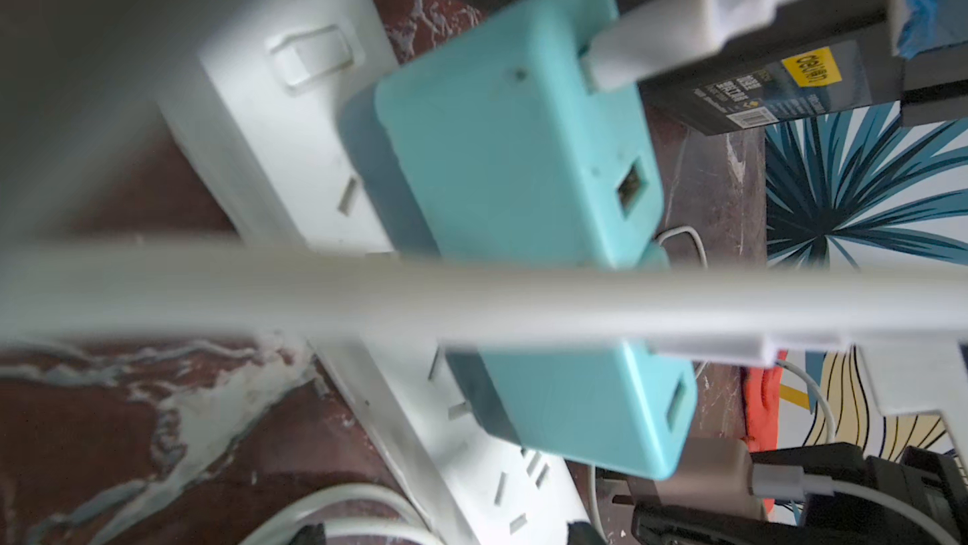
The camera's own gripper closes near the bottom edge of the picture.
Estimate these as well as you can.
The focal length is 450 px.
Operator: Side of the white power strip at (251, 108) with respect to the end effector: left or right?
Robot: left
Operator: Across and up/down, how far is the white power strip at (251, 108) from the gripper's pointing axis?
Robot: 1.3 inches to the left and 3.1 inches up
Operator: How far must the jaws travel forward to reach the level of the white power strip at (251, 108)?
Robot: roughly 0.7 inches
